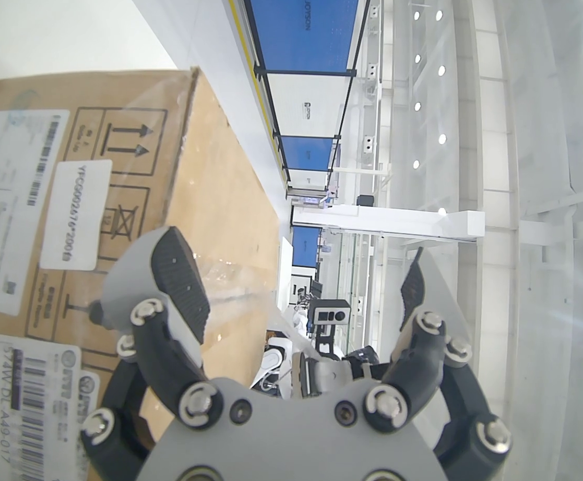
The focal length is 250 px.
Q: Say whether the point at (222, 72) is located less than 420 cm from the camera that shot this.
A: Yes
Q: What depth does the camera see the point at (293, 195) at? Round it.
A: 621 cm
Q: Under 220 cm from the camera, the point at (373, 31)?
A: No
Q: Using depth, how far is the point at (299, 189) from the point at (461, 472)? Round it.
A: 618 cm
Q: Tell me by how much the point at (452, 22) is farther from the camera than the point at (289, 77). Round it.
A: 185 cm
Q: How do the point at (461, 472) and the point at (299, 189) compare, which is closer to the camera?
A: The point at (461, 472)
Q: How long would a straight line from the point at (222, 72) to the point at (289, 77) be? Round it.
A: 113 cm
